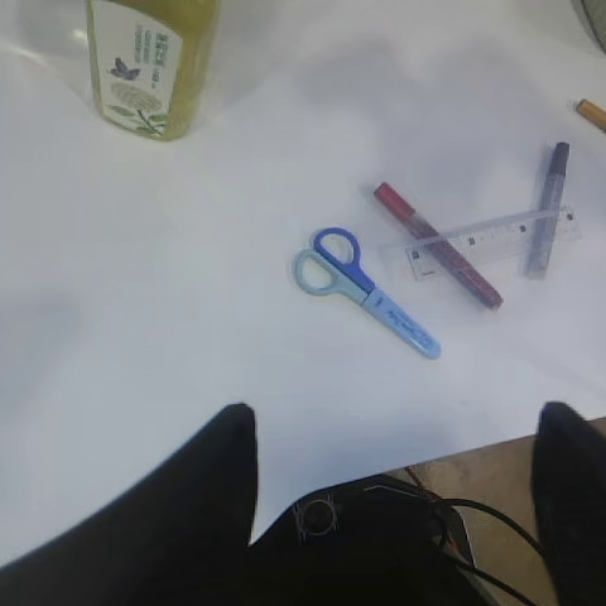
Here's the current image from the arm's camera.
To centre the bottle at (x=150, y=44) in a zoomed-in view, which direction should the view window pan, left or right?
Left.

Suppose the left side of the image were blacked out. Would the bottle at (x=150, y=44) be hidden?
Yes.

